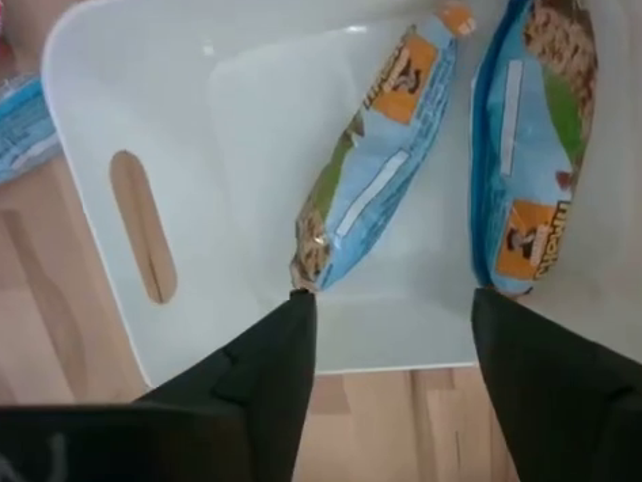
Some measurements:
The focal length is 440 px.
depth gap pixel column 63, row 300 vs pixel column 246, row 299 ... 7 cm
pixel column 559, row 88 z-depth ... 15 cm
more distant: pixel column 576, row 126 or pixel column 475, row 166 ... Pixel column 475, row 166
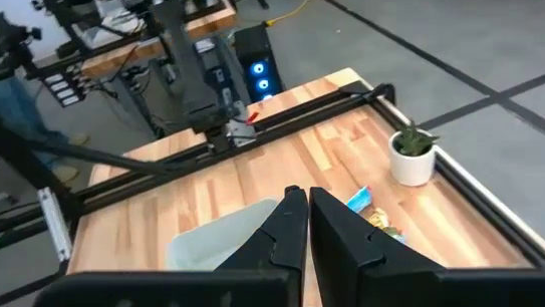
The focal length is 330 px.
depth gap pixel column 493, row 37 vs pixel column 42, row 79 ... 79 cm
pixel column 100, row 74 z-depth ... 157 cm
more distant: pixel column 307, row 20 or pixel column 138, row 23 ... Pixel column 307, row 20
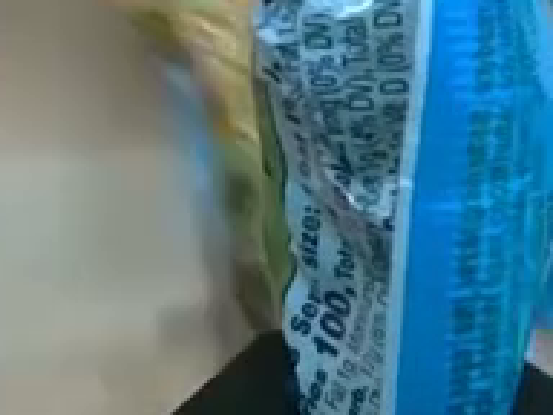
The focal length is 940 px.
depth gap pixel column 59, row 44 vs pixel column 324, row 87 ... 15 cm
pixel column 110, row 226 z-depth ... 24 cm
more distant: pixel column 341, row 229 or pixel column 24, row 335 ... Pixel column 24, row 335
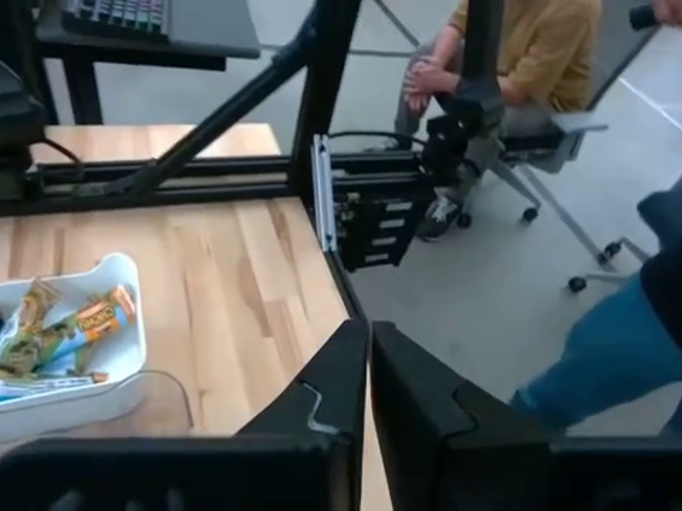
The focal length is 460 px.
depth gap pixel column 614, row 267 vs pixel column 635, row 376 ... 124 cm
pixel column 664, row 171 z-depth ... 280 cm
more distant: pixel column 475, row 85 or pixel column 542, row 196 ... Pixel column 542, row 196
